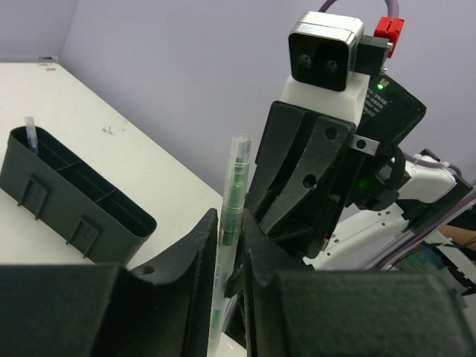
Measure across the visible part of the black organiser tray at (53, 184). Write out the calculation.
Physical size ≈ 22.8 cm
Edges: (7, 147), (135, 251)
Size in the image = √((135 - 7)² + (251 - 147)²) = 165 px
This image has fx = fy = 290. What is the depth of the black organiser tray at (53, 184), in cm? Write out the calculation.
Distance = focal length × physical size / size in the image = 290 × 22.8 / 165 = 40.1 cm
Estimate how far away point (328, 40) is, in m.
0.170
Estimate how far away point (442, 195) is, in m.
0.450
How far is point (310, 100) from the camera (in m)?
0.199
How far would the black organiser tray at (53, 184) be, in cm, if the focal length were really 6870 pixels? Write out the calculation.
Distance = focal length × physical size / size in the image = 6870 × 22.8 / 165 = 949.3 cm
